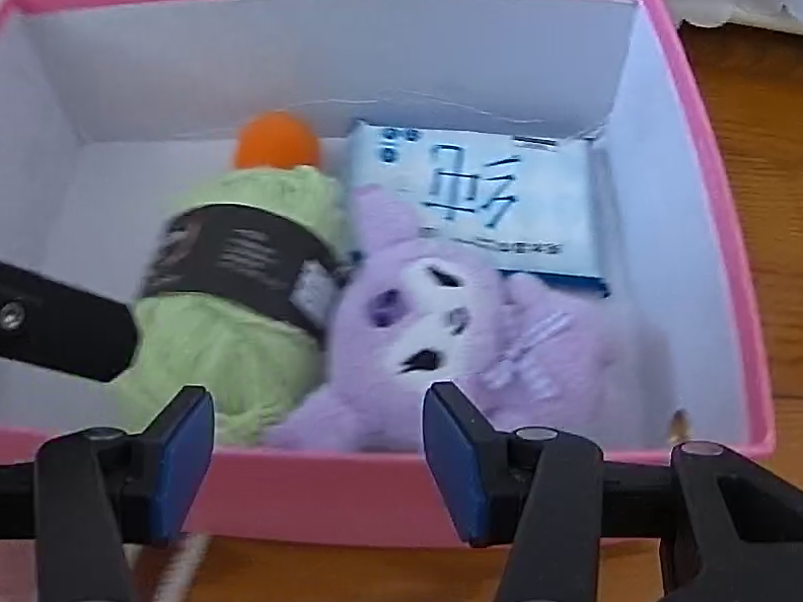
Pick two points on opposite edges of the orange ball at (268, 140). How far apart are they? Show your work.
Physical size ≈ 3.7 cm
Edge pixels: (238, 140), (317, 140)
Size in pixels = 317 − 238 = 79 px
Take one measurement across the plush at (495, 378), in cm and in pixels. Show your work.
Physical size ≈ 9.2 cm
Edge pixels: (333, 320), (593, 413)
Size in pixels = √((593 − 333)² + (413 − 320)²) = 276 px
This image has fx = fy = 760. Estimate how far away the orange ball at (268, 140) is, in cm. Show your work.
Depth = focal length × physical size / size in pixels = 760 × 3.7 / 79 = 35.6 cm
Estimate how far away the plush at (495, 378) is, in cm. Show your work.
Depth = focal length × physical size / size in pixels = 760 × 9.2 / 276 = 25.3 cm
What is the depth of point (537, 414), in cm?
22.8
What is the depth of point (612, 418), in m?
0.274
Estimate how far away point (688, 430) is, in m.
0.229
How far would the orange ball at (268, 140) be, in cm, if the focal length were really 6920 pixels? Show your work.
Depth = focal length × physical size / size in pixels = 6920 × 3.7 / 79 = 324.1 cm
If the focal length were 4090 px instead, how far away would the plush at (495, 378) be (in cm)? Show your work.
Depth = focal length × physical size / size in pixels = 4090 × 9.2 / 276 = 136.3 cm
